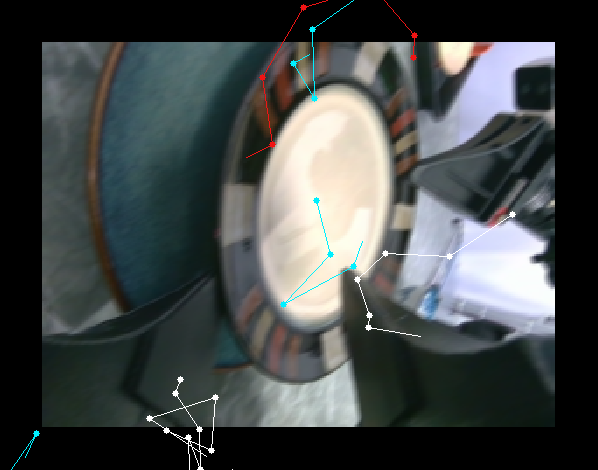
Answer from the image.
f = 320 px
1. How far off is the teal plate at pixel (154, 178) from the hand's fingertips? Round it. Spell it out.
seven centimetres
